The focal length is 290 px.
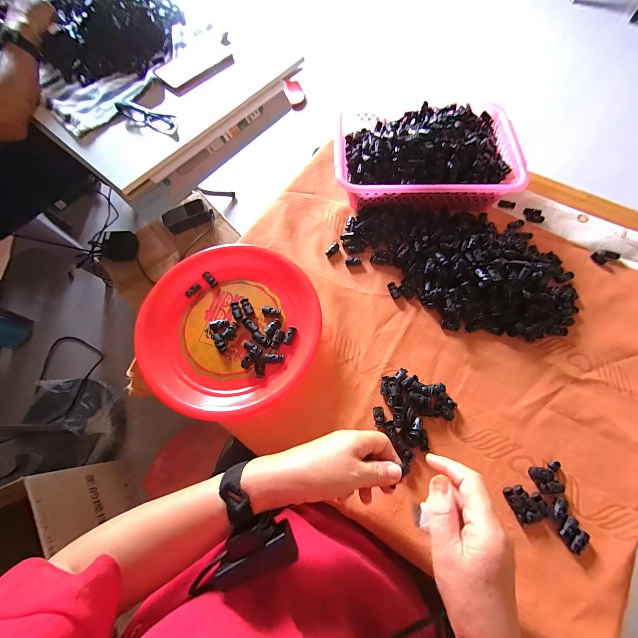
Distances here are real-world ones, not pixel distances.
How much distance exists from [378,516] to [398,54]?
2256mm

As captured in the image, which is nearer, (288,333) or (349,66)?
(288,333)

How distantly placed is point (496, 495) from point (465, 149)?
513 millimetres

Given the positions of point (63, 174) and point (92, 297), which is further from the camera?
point (92, 297)

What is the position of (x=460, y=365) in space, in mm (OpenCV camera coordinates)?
(209, 69, 429)

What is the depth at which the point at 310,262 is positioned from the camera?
494mm

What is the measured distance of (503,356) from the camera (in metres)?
0.431

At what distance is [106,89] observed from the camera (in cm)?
64.2

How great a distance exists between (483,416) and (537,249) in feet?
0.988

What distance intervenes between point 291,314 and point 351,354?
4.31 inches

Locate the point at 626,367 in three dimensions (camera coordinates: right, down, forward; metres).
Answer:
(0.445, 0.069, 0.420)

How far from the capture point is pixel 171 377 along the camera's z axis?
0.395 metres

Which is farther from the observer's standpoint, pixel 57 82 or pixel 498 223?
pixel 57 82

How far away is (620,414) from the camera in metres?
0.398

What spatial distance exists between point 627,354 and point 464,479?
371 millimetres

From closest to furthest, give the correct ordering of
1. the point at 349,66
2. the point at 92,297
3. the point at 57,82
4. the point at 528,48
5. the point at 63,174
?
the point at 57,82, the point at 63,174, the point at 92,297, the point at 349,66, the point at 528,48

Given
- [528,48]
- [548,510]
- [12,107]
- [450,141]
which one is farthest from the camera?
[528,48]

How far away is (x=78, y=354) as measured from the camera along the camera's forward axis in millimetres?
1078

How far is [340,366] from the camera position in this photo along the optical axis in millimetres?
428

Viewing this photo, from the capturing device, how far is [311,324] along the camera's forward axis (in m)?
0.415

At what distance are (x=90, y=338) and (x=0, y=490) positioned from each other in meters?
0.622

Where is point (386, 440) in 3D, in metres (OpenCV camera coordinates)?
(0.076, 0.135, 0.323)

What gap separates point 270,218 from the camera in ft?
1.732
